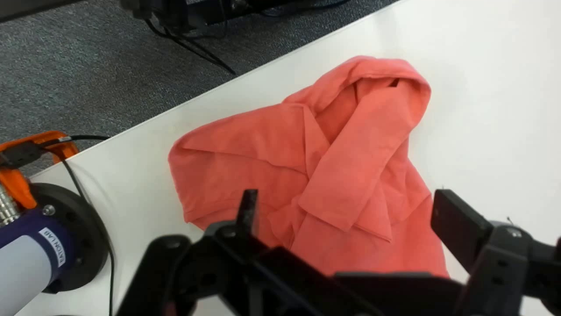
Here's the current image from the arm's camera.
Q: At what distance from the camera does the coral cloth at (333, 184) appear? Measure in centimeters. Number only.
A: 35.8
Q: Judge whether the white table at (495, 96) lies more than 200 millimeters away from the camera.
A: Yes.
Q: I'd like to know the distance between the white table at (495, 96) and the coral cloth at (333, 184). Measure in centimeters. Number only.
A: 21.5
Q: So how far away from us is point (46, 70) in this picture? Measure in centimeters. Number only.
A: 115.1
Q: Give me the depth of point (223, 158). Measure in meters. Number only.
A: 0.402
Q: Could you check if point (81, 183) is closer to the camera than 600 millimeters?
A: Yes.
